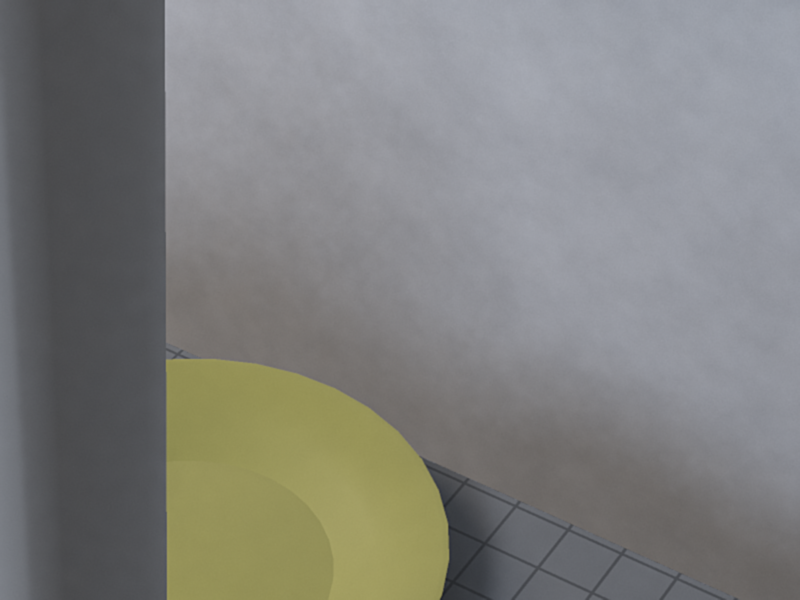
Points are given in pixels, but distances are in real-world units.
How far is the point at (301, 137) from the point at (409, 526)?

Straight-line distance, the point at (301, 137) to the point at (409, 526): 0.369 meters.

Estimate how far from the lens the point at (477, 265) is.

The range from the camera to the point at (477, 265) is 1.303 meters.

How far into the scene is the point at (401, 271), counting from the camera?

From the look of it, the point at (401, 271) is 1.342 meters from the camera.

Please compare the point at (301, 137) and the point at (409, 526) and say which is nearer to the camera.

Of the two, the point at (301, 137) and the point at (409, 526), the one nearest the camera is the point at (409, 526).

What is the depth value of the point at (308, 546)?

Seen from the camera, the point at (308, 546) lies at a depth of 1.024 meters.

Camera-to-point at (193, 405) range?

From the look of it, the point at (193, 405) is 1.079 meters from the camera.

